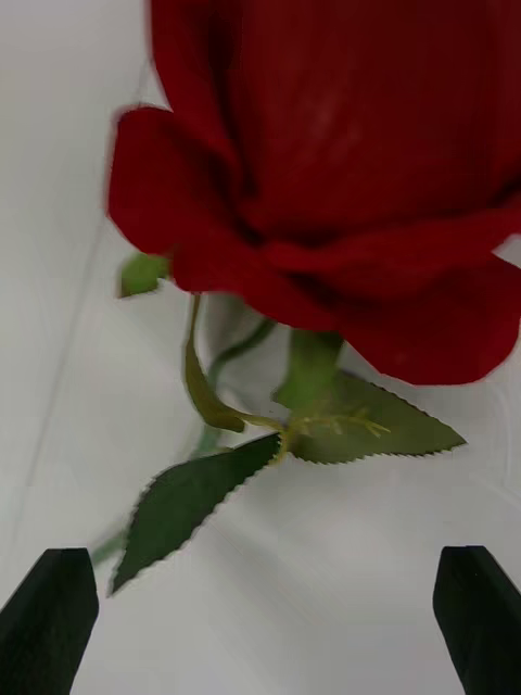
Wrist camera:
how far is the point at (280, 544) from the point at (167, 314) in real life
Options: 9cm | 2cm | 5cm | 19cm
9cm
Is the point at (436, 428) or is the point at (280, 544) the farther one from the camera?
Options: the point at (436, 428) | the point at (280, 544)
the point at (280, 544)
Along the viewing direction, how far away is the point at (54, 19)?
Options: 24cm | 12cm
12cm
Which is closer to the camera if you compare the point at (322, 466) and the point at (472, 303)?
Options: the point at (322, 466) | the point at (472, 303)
the point at (472, 303)
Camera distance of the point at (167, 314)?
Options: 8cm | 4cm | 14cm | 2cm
14cm
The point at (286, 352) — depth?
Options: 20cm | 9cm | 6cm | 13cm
13cm
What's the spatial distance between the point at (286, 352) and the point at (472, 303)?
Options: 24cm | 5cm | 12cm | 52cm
5cm
